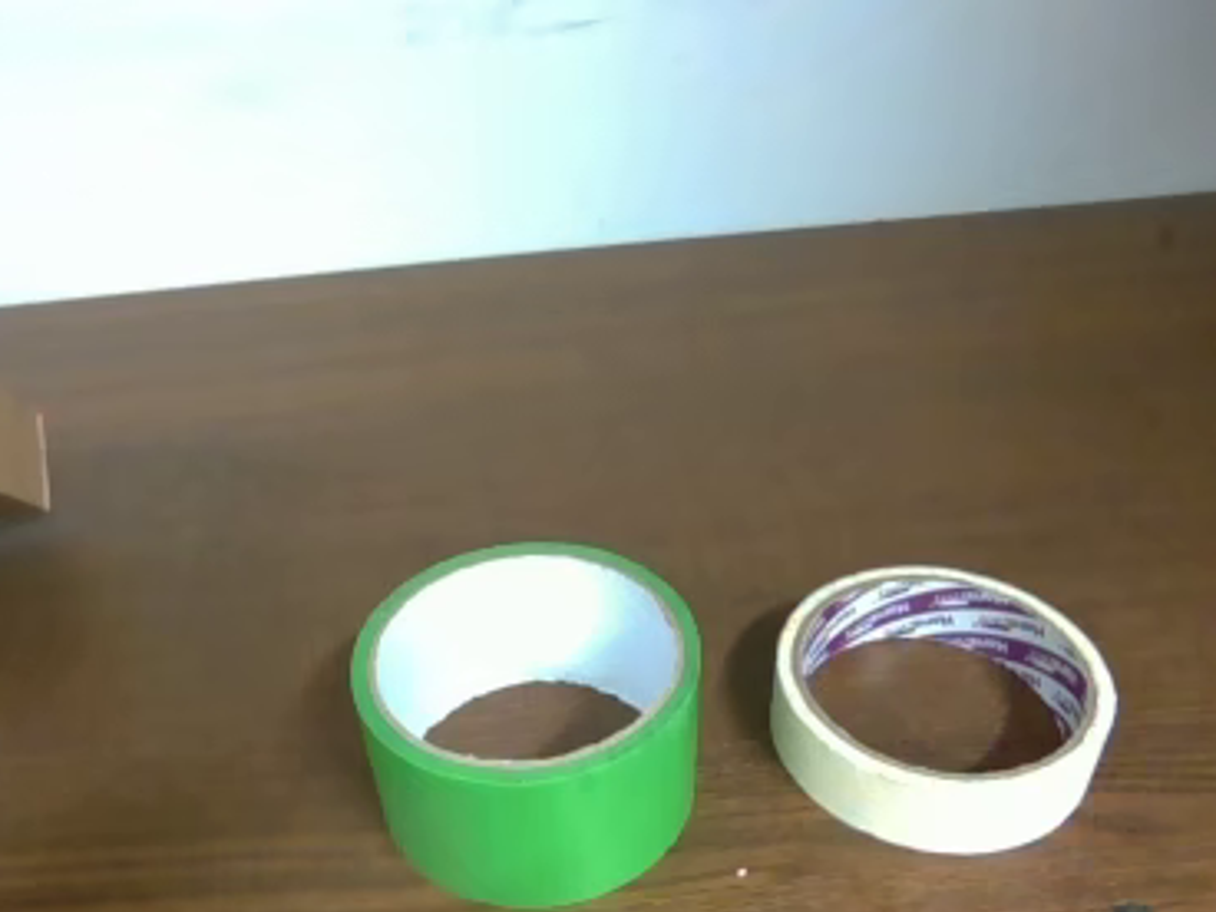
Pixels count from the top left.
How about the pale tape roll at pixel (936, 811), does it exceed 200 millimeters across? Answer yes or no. No
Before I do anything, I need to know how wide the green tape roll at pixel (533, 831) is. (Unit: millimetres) Approx. 81 millimeters
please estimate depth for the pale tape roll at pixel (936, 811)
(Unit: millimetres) Approx. 273 millimeters
